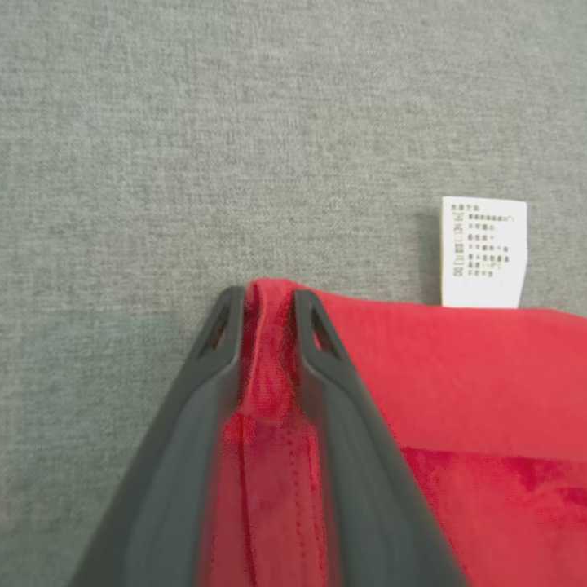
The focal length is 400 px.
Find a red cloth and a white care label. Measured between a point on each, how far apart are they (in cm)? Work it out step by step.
Red cloth: pixel (584, 429), depth ≈ 10.7 cm
White care label: pixel (483, 222), depth ≈ 10.7 cm
Offset in the image plane ≈ 6.5 cm
Depth offset = 10.7 − 10.7 = 0.0 cm
Total distance = √(offset in the image plane² + depth offset²) = √(6.5² + 0.0²) = 6.5 cm
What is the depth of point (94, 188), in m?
0.101
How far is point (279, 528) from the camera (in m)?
0.095
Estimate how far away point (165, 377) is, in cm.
9.6
